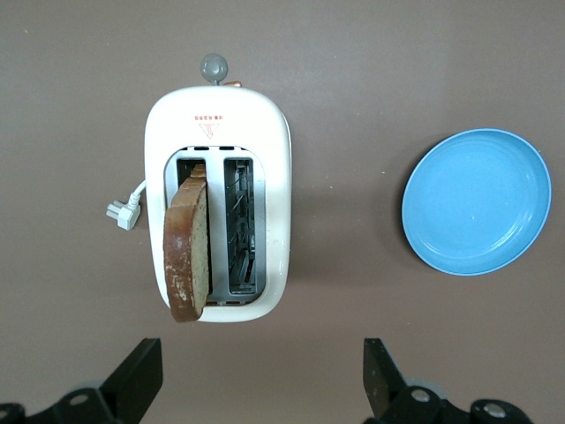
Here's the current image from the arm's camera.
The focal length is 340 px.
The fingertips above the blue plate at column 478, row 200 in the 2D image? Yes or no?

No.

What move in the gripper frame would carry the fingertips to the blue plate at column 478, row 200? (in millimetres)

Measured from the fingertips in gripper coordinates, the blue plate at column 478, row 200 lies 275 mm to the right, 56 mm up and 310 mm forward.

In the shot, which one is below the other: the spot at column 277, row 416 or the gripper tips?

The spot at column 277, row 416 appears below the gripper tips in the shot.

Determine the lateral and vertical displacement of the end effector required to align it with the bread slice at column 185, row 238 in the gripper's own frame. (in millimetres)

Shift 60 mm to the left and 40 mm up.

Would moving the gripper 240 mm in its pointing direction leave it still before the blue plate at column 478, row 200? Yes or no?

Yes

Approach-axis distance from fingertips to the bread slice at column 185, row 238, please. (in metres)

The bread slice at column 185, row 238 is 0.080 m ahead.

